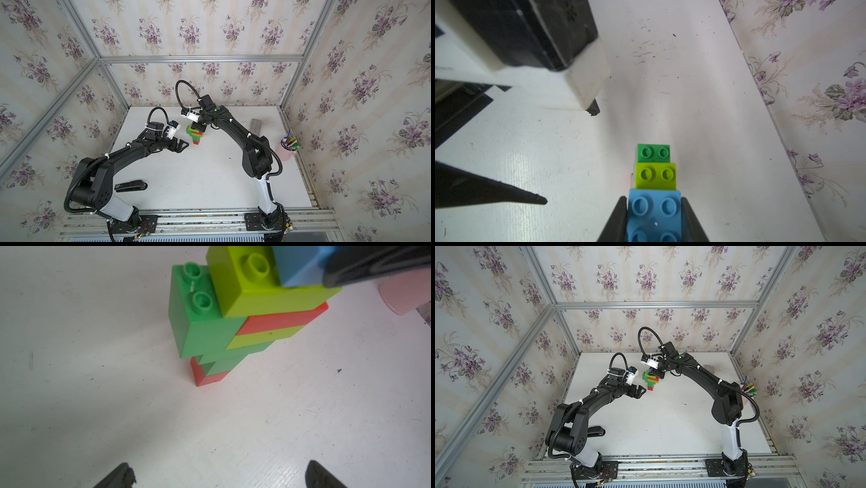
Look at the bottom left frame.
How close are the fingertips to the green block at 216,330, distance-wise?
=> Around 0.070 metres
